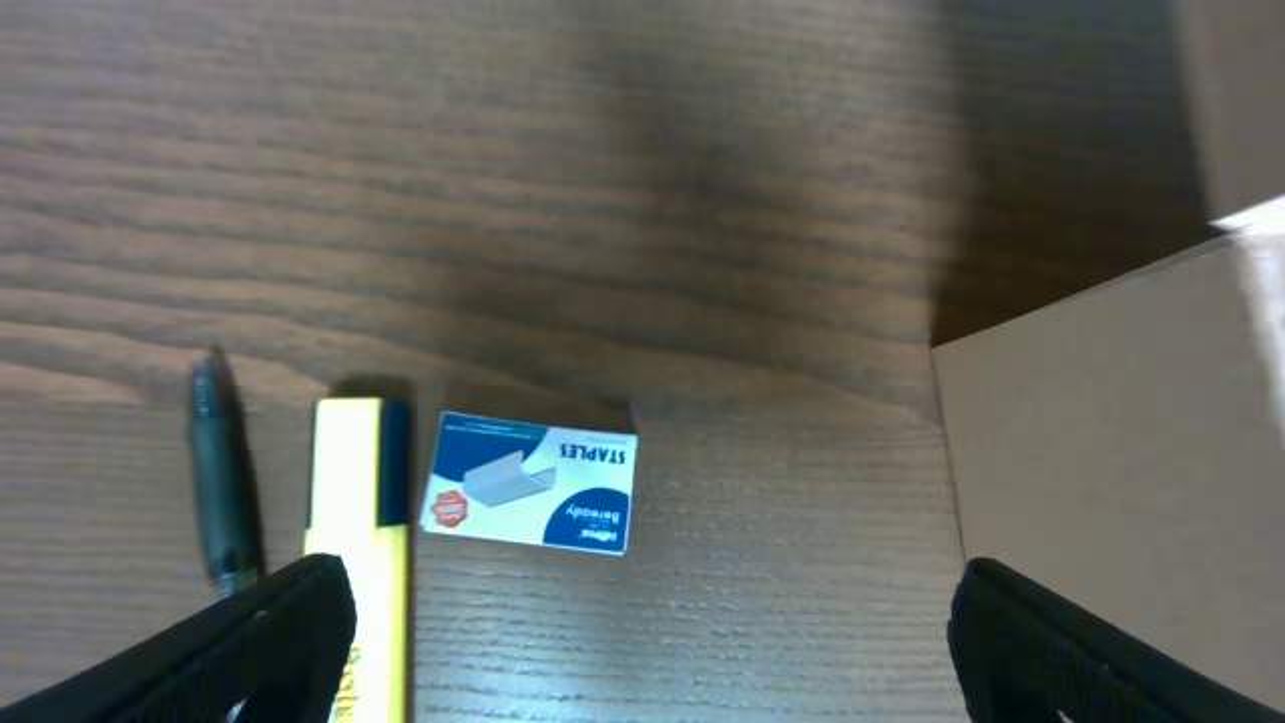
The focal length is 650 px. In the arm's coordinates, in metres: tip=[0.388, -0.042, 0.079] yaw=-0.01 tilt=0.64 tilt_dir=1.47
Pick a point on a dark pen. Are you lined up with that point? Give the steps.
Dark pen: at (215, 424)
Going straight down, the gripper lands at: (624, 546)
Error right in the picture ~ -0.107 m
Error up in the picture ~ 0.029 m
Picture right, in the arm's axes = (cos(yaw), sin(yaw)) = (cos(-0.01), sin(-0.01)) = (1.000, -0.010)
Picture up, in the arm's axes = (-sin(yaw), cos(yaw)) = (0.010, 1.000)
Move = error right * picture right + error up * picture up = -0.107 * (1.000, -0.010) + 0.029 * (0.010, 1.000) = (-0.107, 0.030) m
New position = tip + move = (0.388, -0.042) + (-0.107, 0.030) = (0.281, -0.012) m
Distance to move = sqrt((-0.107)**2 + 0.030**2) = 0.111 m
Lined up (within 0.02 m)? 0.111 >= 0.02, so no
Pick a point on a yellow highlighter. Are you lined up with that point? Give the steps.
Yellow highlighter: at (358, 509)
Going straight down, the gripper lands at: (624, 546)
Error right in the picture ~ -0.066 m
Error up in the picture ~ 0.008 m
Picture right, in the arm's axes = (cos(yaw), sin(yaw)) = (cos(-0.01), sin(-0.01)) = (1.000, -0.010)
Picture up, in the arm's axes = (-sin(yaw), cos(yaw)) = (0.010, 1.000)
Move = error right * picture right + error up * picture up = -0.066 * (1.000, -0.010) + 0.008 * (0.010, 1.000) = (-0.066, 0.009) m
New position = tip + move = (0.388, -0.042) + (-0.066, 0.009) = (0.322, -0.033) m
Distance to move = sqrt((-0.066)**2 + 0.009**2) = 0.067 m
Lined up (within 0.02 m)? 0.067 >= 0.02, so no
